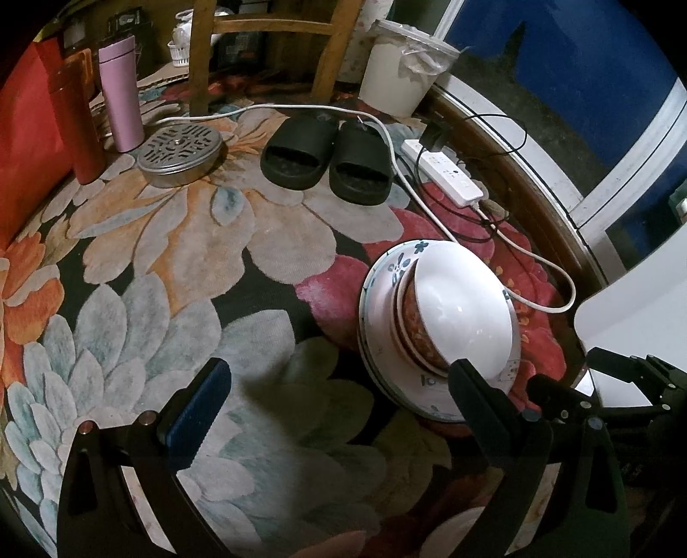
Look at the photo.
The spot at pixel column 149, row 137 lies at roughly 13.2 inches from the camera.
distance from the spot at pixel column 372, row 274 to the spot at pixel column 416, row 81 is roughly 22.0 inches
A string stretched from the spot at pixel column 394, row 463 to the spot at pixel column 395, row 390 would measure 3.8 inches.
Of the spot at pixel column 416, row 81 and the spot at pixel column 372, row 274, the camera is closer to the spot at pixel column 372, row 274.
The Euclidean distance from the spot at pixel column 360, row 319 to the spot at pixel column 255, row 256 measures 5.7 inches.
